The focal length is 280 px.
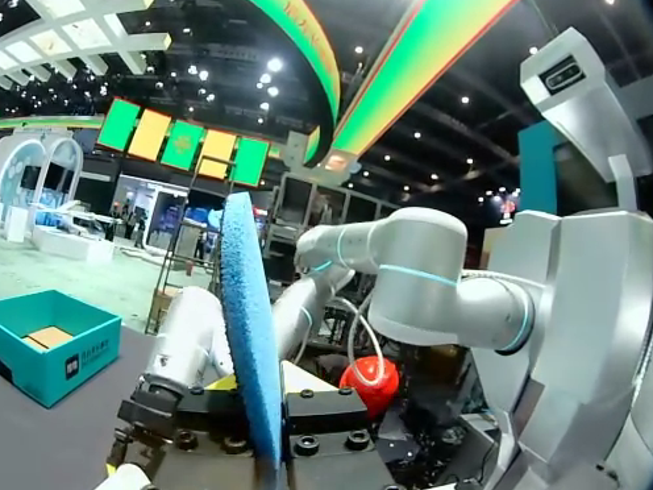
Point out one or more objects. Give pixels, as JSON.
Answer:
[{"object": "insole", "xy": [249, 340]}]

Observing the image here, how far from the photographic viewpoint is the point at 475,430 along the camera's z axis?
783mm

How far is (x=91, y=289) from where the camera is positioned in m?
2.882

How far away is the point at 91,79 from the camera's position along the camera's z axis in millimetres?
4605

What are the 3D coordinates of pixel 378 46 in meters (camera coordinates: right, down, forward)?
(1.096, -3.610, 4.110)

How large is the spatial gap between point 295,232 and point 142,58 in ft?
19.847

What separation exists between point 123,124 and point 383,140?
6838 millimetres

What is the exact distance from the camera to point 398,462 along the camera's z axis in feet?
4.509

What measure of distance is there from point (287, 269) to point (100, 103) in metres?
8.017

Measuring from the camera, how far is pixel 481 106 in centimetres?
455.7

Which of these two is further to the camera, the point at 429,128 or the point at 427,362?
the point at 429,128

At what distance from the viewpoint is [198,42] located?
420.9 centimetres

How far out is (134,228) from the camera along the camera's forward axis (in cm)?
577.1

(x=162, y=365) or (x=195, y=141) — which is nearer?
(x=162, y=365)

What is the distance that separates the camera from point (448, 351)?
296.7 cm

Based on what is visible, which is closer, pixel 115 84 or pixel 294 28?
pixel 294 28

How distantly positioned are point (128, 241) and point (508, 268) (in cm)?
732.0

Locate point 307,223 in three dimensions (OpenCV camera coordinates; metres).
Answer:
(-0.159, -0.183, 2.345)
